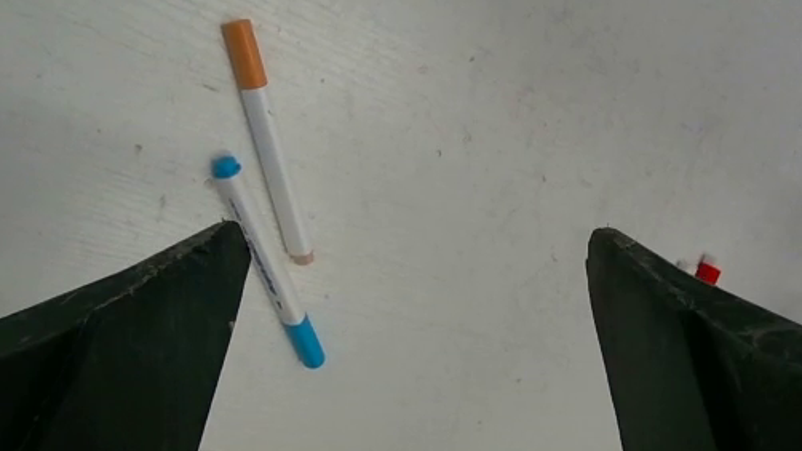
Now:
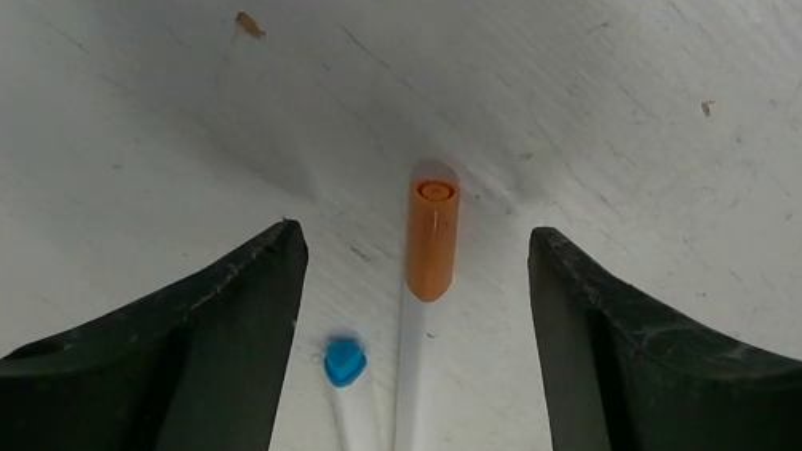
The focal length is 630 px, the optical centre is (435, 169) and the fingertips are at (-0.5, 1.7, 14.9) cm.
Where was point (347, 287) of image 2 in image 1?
[209, 116]
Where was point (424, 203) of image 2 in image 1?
[235, 32]
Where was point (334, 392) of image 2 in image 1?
[229, 184]
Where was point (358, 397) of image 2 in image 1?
[244, 187]
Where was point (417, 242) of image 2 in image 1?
[240, 59]
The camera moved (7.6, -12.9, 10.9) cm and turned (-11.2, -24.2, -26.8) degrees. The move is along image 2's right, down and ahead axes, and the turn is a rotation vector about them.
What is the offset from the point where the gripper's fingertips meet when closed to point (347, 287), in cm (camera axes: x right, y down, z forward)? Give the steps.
In image 1: (209, 116)
Lens distortion: small
With the camera's turn undone = (209, 116) rotated by (11.2, 24.2, 26.8) degrees = (548, -40)
Shift in y = -40 − 287 = -327 px
Pixels from centre = -40 − 169 = -209 px
Depth = (focal length × move down − pixels from centre × move ahead) / shift = (630 × (-12.9) − (-209) × 10.9) / (-327) = (-8127 − (-2278.1)) / (-327) = -5848.9 / (-327) = 17.9 cm
Right of the camera = (x − centre x) × depth / focal length = (347 − 435) × 17.9 / 630 = -2.5 cm
Down from the camera = (y − centre y) × depth / focal length = (287 − 169) × 17.9 / 630 = 3.4 cm
Offset = (right, down, depth) − fingertips = (-2.5, 3.4, 17.9) − (-0.5, 1.7, 14.9) = (-2.0, 1.7, 3.0) cm
If I closed now, would that point be between the fingertips? no
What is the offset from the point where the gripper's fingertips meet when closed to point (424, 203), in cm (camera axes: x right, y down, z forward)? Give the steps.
In image 1: (235, 32)
Lens distortion: small
With the camera's turn undone = (235, 32) rotated by (11.2, 24.2, 26.8) degrees = (612, -116)
Shift in y = -116 − 203 = -319 px
Pixels from centre = -116 − 169 = -285 px
Depth = (focal length × move down − pixels from centre × move ahead) / shift = (630 × (-12.9) − (-285) × 10.9) / (-319) = (-8127 − (-3106.5)) / (-319) = -5020.5 / (-319) = 15.7 cm
Right of the camera = (x − centre x) × depth / focal length = (424 − 435) × 15.7 / 630 = -0.3 cm
Down from the camera = (y − centre y) × depth / focal length = (203 − 169) × 15.7 / 630 = 0.8 cm
Offset = (right, down, depth) − fingertips = (-0.3, 0.8, 15.7) − (-0.5, 1.7, 14.9) = (0.2, -0.9, 0.8) cm
If I closed now, would that point be between the fingertips? maybe
